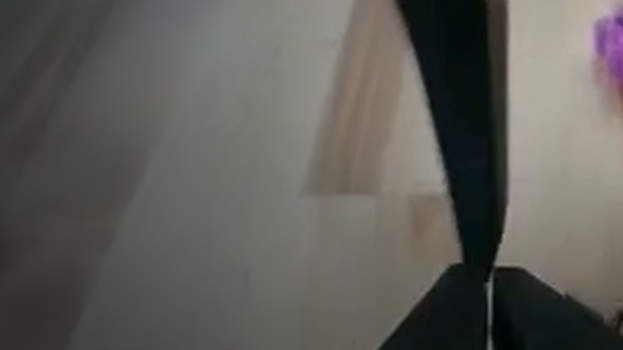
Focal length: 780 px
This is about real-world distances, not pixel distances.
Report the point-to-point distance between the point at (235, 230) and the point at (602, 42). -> 10.2 cm
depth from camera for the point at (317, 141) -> 19.8 cm
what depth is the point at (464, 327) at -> 8.3 cm
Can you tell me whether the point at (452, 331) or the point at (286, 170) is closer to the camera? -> the point at (452, 331)
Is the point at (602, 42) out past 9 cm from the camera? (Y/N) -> Y
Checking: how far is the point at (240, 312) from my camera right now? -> 17.1 cm
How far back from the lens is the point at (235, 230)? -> 18.6 cm
